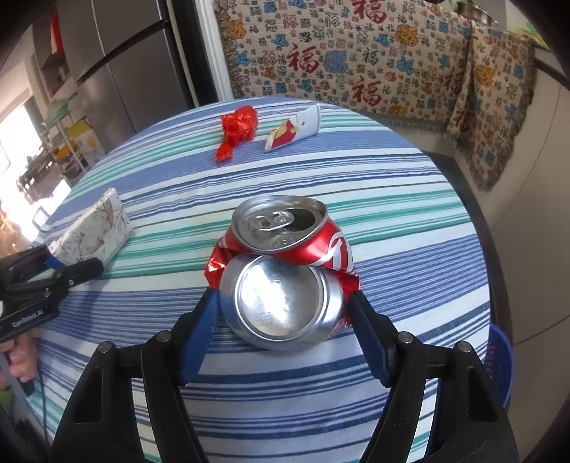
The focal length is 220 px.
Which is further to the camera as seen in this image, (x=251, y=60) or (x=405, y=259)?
(x=251, y=60)

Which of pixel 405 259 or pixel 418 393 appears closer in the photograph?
pixel 418 393

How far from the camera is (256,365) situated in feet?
0.375

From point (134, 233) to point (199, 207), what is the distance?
78 mm

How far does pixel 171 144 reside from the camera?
301mm

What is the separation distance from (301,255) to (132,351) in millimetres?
85

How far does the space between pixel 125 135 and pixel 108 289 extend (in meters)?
1.208

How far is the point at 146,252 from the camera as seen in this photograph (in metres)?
0.174

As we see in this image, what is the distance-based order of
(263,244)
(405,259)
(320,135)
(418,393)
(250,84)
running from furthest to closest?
(250,84) > (320,135) > (405,259) > (263,244) > (418,393)

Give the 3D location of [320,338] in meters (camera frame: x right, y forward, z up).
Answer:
(0.019, 0.101, -0.053)

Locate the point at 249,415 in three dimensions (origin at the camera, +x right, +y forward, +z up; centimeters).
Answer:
(-2.0, 9.4, -10.7)

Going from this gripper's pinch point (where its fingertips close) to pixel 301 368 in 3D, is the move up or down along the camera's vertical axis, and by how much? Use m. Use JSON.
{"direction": "down", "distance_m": 0.043}

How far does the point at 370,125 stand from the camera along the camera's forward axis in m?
0.279

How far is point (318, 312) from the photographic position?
0.100 m

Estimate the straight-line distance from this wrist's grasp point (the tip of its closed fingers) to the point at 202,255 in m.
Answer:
0.078

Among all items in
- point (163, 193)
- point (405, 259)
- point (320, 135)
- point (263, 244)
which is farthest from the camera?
point (320, 135)

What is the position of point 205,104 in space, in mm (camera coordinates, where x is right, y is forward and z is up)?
(-311, 729, 522)

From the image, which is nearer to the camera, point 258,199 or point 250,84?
point 258,199

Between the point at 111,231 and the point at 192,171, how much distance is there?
4.92 inches

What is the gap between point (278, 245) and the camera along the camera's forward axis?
99mm

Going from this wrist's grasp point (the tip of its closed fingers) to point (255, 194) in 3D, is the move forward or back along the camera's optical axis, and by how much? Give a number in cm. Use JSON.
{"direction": "forward", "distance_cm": 7.4}

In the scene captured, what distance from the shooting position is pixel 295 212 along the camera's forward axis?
0.369 ft

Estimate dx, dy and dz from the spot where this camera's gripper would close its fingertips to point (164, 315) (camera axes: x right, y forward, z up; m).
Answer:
(-0.088, 0.008, -0.024)

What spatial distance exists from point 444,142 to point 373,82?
41.9 centimetres

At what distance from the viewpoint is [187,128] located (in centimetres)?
32.9

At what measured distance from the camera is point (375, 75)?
57.0 centimetres

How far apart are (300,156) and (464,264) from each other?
201mm
